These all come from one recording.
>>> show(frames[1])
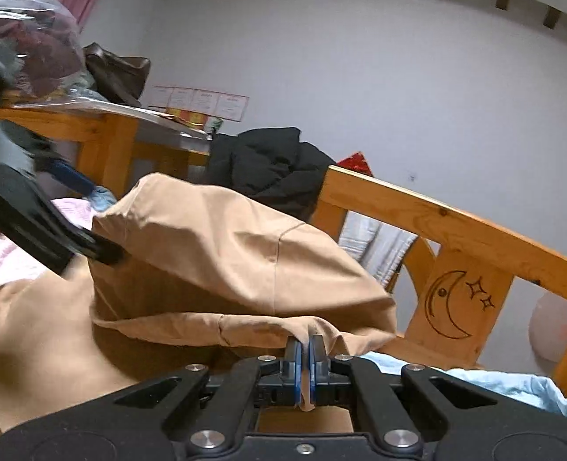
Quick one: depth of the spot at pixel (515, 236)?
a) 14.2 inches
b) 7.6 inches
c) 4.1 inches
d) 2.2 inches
a)
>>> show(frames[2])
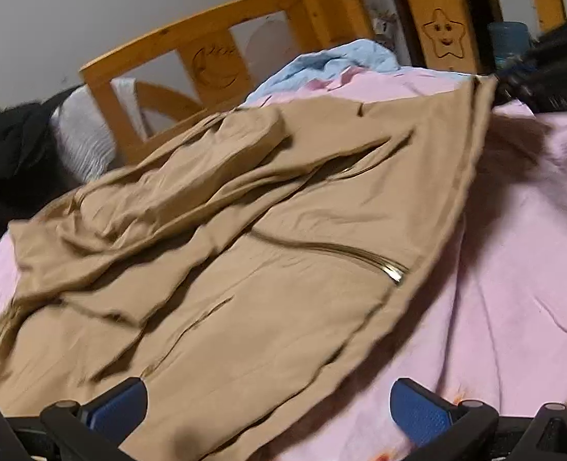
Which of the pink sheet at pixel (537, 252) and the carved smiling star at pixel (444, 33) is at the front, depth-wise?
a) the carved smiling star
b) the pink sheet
b)
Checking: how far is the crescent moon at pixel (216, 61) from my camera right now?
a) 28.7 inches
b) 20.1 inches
a)
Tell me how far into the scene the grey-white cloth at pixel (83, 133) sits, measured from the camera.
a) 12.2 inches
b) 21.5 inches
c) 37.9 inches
c)
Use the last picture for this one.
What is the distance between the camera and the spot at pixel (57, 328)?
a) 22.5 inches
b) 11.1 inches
b)
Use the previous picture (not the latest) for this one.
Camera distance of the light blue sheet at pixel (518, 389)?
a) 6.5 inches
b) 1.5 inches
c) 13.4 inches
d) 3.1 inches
c)
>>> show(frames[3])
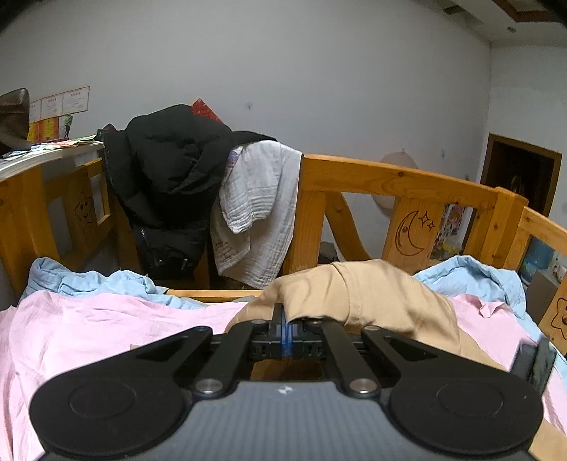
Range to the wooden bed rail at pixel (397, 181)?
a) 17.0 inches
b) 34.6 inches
a)
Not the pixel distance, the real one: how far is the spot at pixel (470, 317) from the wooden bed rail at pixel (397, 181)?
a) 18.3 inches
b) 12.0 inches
b)
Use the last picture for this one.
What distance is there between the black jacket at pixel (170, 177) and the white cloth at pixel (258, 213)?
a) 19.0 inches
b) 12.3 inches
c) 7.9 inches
b)
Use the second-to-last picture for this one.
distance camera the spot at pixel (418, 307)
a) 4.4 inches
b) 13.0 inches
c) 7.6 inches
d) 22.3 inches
c)
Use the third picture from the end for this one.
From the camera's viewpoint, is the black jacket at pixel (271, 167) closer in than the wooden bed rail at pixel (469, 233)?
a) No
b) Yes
a)
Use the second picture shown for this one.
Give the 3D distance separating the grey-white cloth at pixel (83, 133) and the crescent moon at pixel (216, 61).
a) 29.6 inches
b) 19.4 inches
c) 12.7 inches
b)
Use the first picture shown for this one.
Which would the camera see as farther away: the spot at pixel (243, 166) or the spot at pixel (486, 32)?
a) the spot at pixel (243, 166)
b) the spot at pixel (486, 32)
b)
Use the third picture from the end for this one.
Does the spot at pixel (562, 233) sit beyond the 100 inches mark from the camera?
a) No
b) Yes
a)
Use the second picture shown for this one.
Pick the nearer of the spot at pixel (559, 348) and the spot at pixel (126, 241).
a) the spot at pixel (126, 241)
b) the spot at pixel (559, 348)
b)
